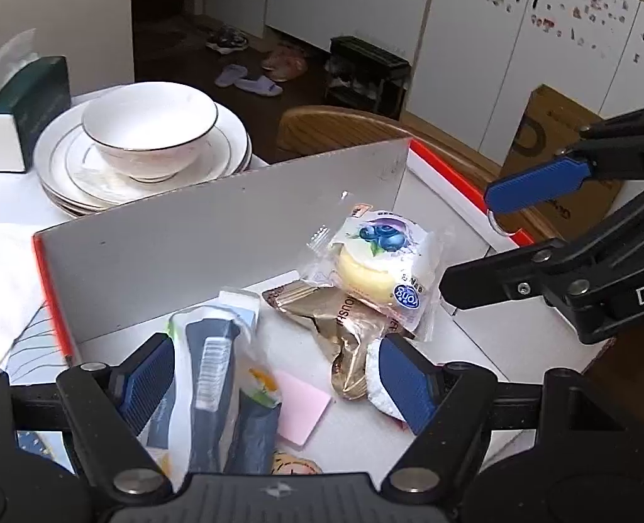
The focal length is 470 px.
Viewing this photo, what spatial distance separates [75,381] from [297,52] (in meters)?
2.612

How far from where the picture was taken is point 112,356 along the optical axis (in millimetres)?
296

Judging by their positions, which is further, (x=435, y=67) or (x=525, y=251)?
(x=435, y=67)

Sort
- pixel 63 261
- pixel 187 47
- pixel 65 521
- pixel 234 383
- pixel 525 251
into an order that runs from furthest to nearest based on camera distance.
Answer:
pixel 187 47
pixel 63 261
pixel 234 383
pixel 525 251
pixel 65 521

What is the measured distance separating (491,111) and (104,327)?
1.815m

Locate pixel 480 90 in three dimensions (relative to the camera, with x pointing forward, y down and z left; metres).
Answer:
(1.760, -0.681, -0.660)

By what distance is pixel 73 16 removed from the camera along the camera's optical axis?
3.238 feet

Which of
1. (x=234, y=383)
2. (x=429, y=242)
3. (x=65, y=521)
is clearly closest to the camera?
(x=65, y=521)

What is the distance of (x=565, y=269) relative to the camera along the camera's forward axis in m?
0.140

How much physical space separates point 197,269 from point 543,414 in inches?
10.55

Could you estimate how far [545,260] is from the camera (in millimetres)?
148

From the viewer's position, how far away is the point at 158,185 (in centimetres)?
38.6

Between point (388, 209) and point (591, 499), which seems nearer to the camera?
point (591, 499)

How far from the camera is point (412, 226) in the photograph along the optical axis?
295mm

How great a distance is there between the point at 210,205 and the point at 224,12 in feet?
9.272

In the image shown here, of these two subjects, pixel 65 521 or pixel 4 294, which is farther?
pixel 4 294

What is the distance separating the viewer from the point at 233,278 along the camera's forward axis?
0.343m

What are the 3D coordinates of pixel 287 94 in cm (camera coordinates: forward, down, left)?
(218.9, -80.9, 15.9)

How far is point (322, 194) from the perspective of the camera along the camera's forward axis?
340mm

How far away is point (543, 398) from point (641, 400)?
1623mm

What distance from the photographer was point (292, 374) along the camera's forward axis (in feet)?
1.036

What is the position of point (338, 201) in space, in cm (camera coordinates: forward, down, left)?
(35.4, -4.5, -1.3)

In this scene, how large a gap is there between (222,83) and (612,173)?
2.239 metres
